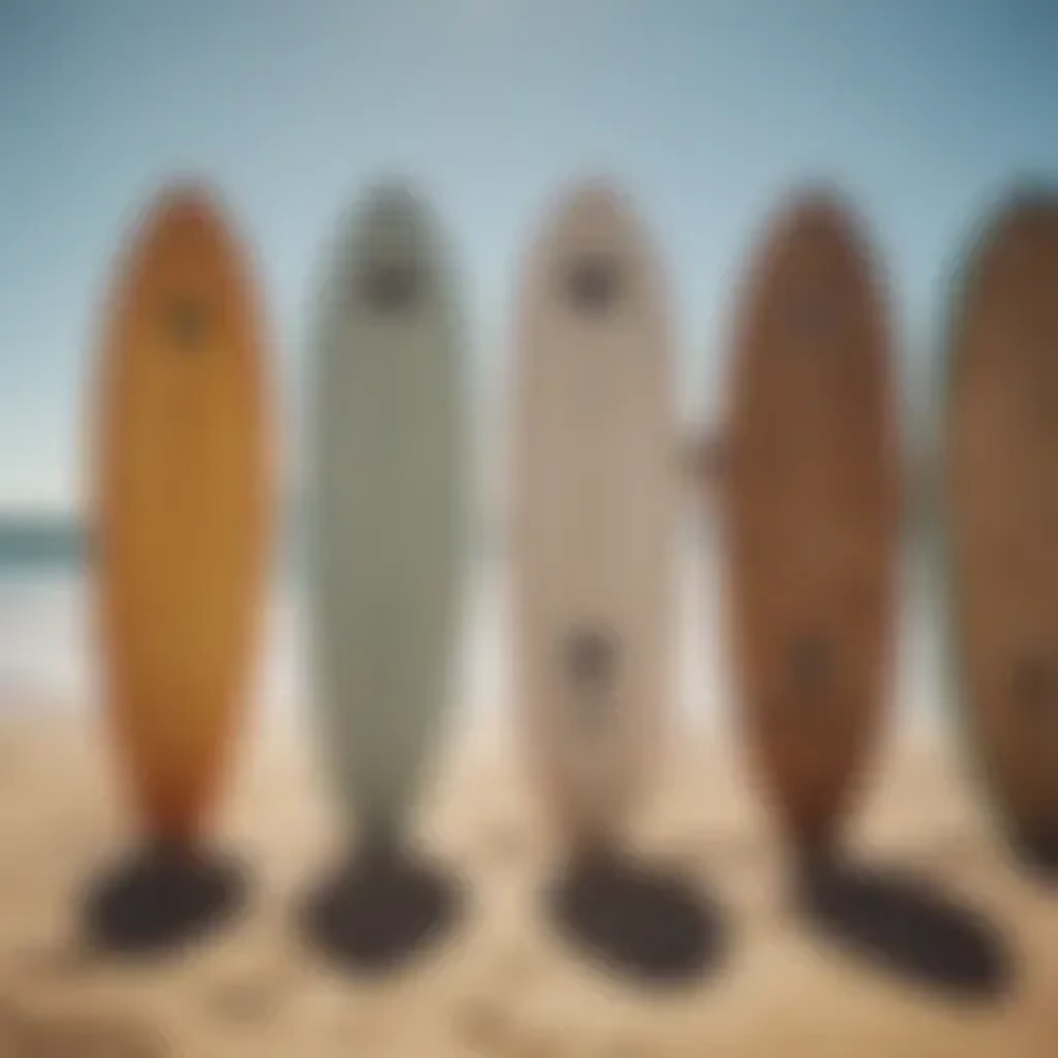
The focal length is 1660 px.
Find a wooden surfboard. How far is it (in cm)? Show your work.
Position in the image: (811, 513)
Opposite edges: (811, 197), (811, 848)
Span in the image = 848 − 197 = 651 px
True span ≈ 189.7 cm
Distance from the camera = focal length × true span / span in the image = 1660 × 189.7 / 651 = 483.7 cm
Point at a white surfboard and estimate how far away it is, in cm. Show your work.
Position in the image: (592, 507)
Opposite edges: (592, 184), (592, 842)
Span in the image = 842 − 184 = 658 px
True span ≈ 190.3 cm
Distance from the camera = focal length × true span / span in the image = 1660 × 190.3 / 658 = 480.1 cm
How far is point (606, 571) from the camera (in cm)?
480.8
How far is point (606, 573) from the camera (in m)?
4.808
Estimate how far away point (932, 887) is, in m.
4.554
